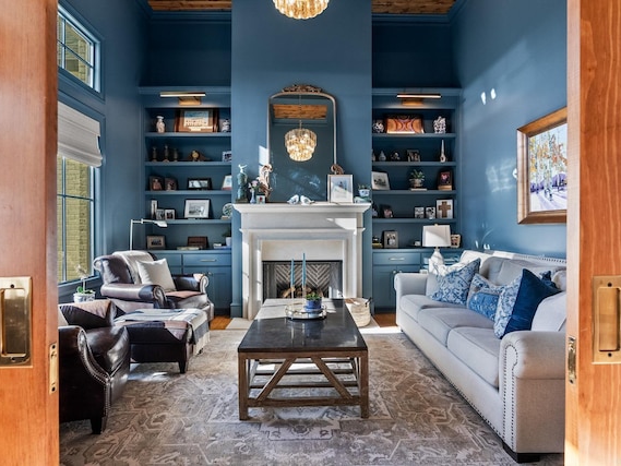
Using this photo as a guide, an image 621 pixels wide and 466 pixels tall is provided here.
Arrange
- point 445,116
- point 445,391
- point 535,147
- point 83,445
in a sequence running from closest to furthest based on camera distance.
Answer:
point 83,445, point 445,391, point 535,147, point 445,116

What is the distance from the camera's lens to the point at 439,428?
2.30 metres

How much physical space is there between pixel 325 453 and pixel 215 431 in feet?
2.23

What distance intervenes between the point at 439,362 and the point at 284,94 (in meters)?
3.95

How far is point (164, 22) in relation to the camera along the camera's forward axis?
5857 millimetres

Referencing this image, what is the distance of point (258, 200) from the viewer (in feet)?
17.1

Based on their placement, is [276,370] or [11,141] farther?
[276,370]

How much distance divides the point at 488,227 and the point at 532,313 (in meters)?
2.62

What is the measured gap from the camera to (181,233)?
593 centimetres

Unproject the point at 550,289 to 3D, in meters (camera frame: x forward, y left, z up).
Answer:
(2.40, -1.47, -0.35)

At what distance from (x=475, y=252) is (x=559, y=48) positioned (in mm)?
2161

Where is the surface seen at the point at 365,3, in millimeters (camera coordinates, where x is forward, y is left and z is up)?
(5361, -746, 3131)

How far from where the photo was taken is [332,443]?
7.02ft

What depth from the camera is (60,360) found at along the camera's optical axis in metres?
2.22

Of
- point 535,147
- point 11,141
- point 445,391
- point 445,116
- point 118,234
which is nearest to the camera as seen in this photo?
point 11,141

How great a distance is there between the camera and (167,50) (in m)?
5.92

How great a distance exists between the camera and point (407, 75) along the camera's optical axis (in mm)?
6061

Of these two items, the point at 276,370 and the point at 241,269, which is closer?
the point at 276,370

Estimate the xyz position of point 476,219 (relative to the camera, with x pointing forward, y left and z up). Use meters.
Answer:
(5.18, -2.19, 0.17)

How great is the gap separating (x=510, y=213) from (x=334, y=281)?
2393 millimetres

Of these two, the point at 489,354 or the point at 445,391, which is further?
the point at 445,391

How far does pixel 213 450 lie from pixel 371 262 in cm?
377

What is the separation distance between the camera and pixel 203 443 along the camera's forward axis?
2.17m
